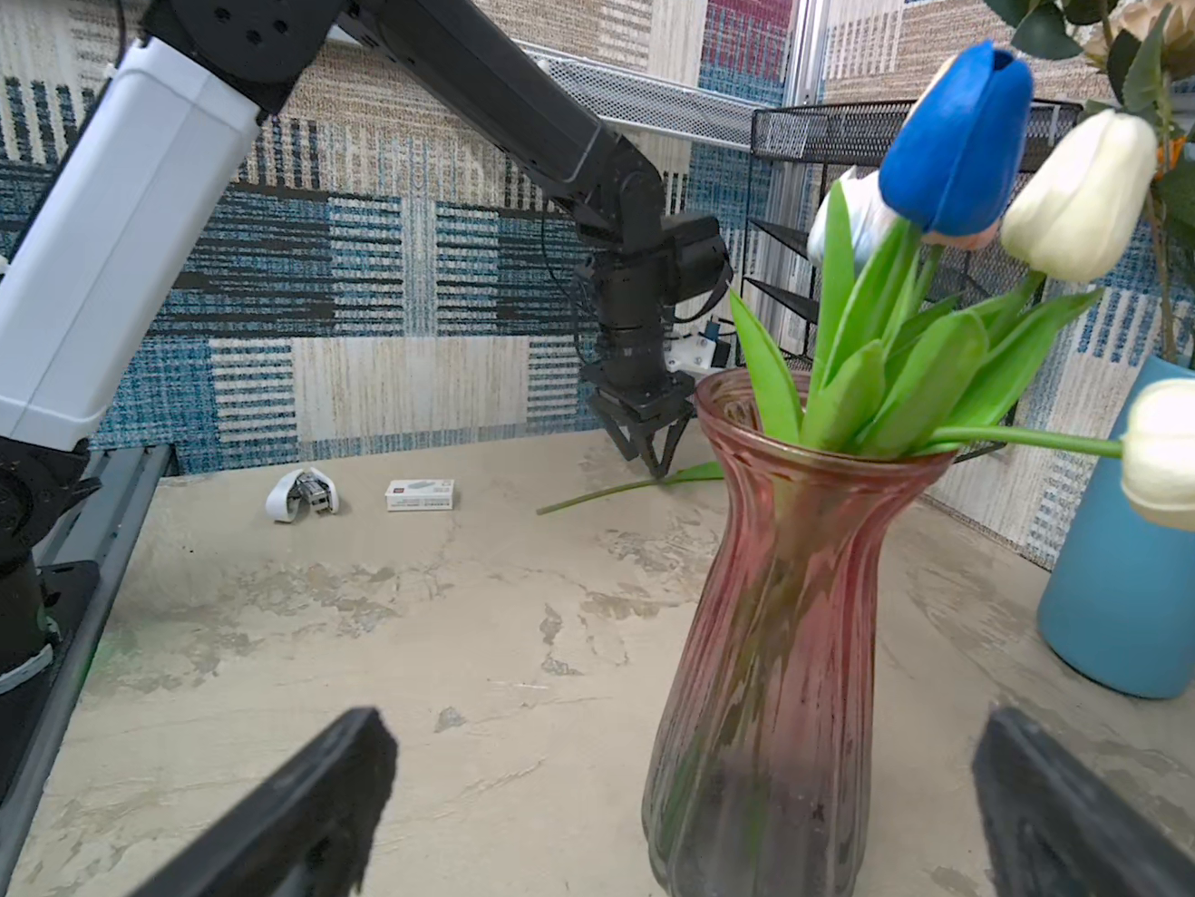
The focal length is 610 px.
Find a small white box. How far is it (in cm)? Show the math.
Location: (424, 493)
Endpoints: (385, 495), (453, 493)
Span in pixels = sqrt((453 - 385)^2 + (495 - 493)^2) = 68 px
Physical span: about 6.0 cm
Distance = focal length * physical span / span in pixels = 610 * 6.0 / 68 = 53.8 cm
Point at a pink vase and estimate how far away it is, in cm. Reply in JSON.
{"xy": [757, 784], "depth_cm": 24.3}
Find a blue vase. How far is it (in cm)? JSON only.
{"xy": [1138, 580], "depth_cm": 41.2}
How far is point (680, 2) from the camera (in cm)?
75.4
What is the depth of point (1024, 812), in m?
0.082
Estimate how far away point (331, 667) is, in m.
0.381
